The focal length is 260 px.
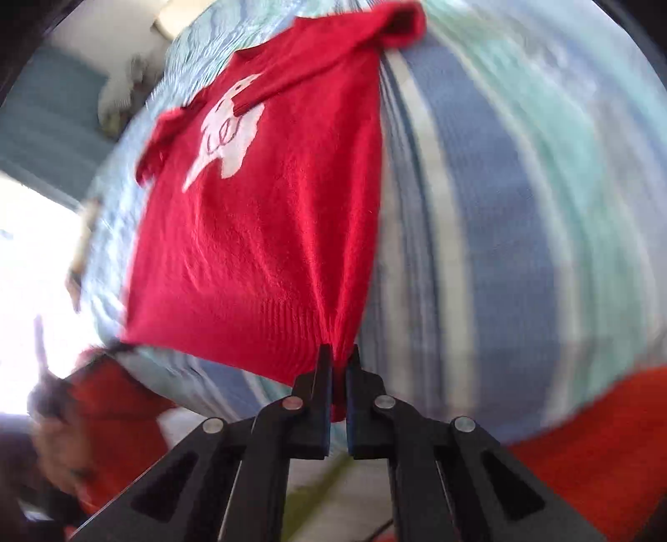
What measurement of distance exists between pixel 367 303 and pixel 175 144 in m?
0.389

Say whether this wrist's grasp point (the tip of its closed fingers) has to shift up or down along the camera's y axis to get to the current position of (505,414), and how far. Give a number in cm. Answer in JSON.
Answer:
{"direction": "down", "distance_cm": 2.8}

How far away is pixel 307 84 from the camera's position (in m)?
0.178

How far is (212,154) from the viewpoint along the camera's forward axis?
0.210 m

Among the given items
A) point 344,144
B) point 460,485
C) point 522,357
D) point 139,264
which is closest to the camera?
point 460,485

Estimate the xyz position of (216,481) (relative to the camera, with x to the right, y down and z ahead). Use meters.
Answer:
(-0.033, 0.052, 0.048)

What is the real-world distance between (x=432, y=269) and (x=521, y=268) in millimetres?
46

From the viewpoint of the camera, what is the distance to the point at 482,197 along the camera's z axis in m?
0.112

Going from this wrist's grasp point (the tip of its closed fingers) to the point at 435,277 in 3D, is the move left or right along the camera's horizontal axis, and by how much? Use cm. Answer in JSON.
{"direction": "right", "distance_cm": 4.5}

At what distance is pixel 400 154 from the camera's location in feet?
0.438

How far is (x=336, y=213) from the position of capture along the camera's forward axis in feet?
0.440

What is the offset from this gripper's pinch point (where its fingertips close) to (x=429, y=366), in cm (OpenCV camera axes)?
(4.3, 0.2, -1.6)

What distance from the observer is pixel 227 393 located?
0.175 m

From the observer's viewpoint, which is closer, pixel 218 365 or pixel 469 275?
pixel 469 275

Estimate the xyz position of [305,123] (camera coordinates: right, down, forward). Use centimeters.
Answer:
(-2.5, -12.1, 16.1)

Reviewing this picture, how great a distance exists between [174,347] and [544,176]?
11.39 inches

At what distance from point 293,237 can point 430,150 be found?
0.096m

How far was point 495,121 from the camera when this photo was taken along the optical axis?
0.113 meters

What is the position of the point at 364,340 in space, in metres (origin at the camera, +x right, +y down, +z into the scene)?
(0.013, 0.028, 0.127)

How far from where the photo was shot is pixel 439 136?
126 millimetres

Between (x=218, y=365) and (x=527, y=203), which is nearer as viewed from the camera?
(x=527, y=203)

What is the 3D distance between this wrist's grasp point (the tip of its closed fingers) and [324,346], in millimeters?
20

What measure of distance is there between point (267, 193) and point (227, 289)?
0.228 feet

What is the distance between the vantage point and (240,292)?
6.08 inches

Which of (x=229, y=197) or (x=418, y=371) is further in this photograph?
(x=229, y=197)

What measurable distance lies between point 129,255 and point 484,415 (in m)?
0.432

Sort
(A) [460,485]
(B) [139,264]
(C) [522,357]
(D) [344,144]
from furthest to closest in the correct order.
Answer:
(B) [139,264], (D) [344,144], (C) [522,357], (A) [460,485]
